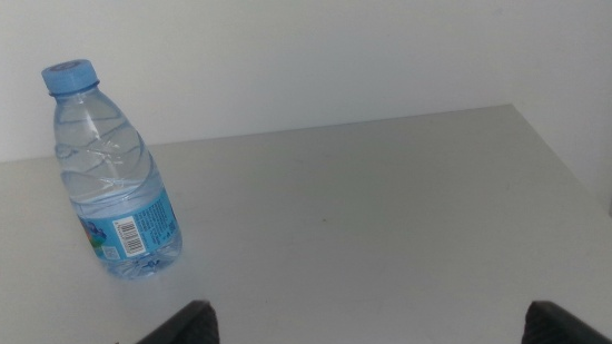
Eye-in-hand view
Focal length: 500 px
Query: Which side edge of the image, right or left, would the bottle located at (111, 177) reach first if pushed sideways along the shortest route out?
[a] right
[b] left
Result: b
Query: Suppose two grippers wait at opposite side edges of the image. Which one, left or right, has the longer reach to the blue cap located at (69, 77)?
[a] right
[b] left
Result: a
